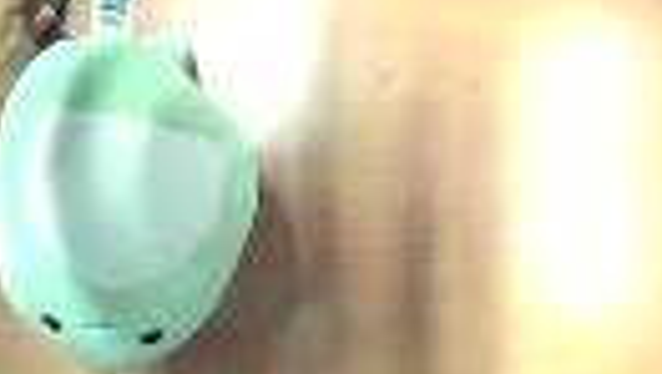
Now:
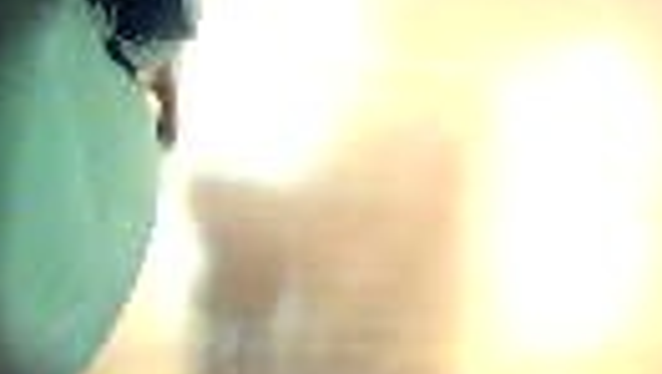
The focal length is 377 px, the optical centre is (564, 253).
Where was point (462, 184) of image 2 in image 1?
[449, 164]
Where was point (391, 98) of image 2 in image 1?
[338, 55]
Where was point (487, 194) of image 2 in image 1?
[486, 174]
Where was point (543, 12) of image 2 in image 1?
out of view
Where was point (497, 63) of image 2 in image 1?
out of view
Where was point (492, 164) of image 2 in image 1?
[489, 132]
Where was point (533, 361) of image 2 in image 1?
out of view
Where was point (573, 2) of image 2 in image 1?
out of view
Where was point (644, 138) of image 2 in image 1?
out of view
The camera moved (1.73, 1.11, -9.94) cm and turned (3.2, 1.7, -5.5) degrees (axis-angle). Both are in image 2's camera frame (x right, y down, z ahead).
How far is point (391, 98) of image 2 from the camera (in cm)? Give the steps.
Same point in image 1: (338, 55)
Lens distortion: too large to triangulate
Depth by eye: about 29.1 cm
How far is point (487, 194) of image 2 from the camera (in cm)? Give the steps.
Same point in image 1: (486, 174)
Lens distortion: small
Without the rotation = (486, 174) rotated by (-3.2, -1.7, 5.5) degrees = (482, 188)
Parallax in y = 188 - 194 = -6 px, too small to triangulate
Depth by eye: about 35.1 cm
